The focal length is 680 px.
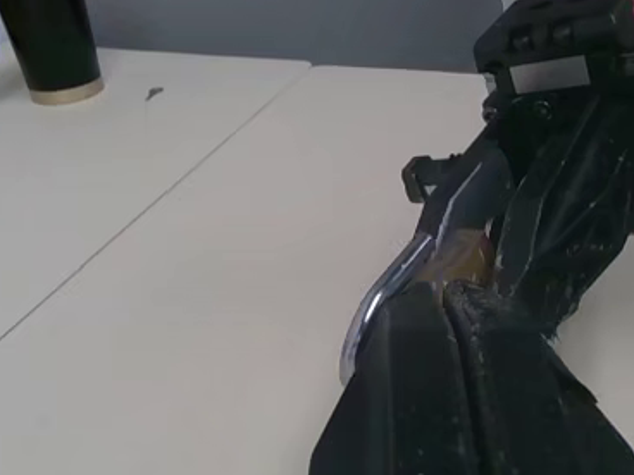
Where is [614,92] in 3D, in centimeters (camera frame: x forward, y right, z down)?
(15.4, 7.0, -3.5)

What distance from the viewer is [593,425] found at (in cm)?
6.4

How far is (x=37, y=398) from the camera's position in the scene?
1.011ft

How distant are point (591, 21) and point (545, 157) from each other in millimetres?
34

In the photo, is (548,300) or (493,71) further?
(493,71)

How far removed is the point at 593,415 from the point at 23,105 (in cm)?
63.9

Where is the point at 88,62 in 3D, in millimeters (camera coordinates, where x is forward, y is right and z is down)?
(620, -201, -155)

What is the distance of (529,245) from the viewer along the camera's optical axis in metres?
0.128

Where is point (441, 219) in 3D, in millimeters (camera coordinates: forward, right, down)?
(144, 27, -4)

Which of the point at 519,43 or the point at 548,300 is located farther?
the point at 519,43

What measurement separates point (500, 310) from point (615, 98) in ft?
0.325

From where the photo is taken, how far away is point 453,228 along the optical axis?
5.54 inches

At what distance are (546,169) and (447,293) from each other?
0.238 feet

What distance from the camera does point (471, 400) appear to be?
0.066 meters

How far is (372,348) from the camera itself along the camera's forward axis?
7.7cm

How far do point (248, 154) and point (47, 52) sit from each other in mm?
232

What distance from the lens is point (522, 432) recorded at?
62 millimetres

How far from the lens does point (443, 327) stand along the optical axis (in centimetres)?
7.7

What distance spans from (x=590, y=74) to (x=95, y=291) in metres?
0.289

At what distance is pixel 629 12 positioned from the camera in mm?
151
